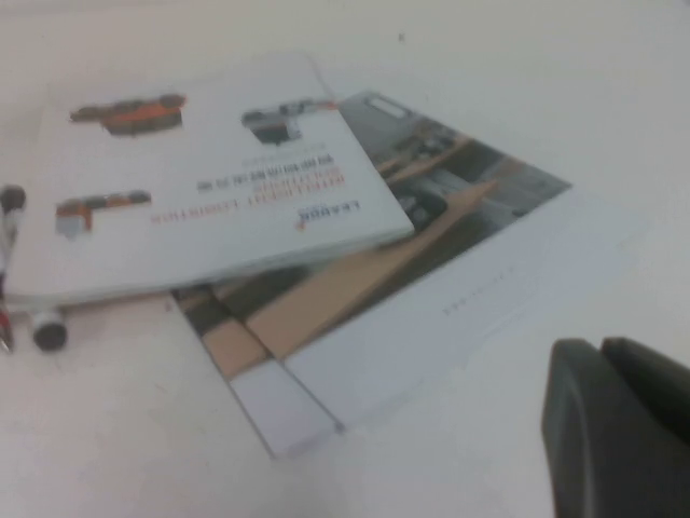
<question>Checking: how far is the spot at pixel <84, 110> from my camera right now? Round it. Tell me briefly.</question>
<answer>From the viewpoint of this photo, the spot at pixel <84, 110> is 0.52m away.</answer>
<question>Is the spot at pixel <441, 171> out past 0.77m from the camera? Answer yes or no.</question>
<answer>no</answer>
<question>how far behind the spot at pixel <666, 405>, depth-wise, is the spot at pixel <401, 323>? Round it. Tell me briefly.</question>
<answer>The extra depth of the spot at pixel <401, 323> over the spot at pixel <666, 405> is 0.23m.</answer>
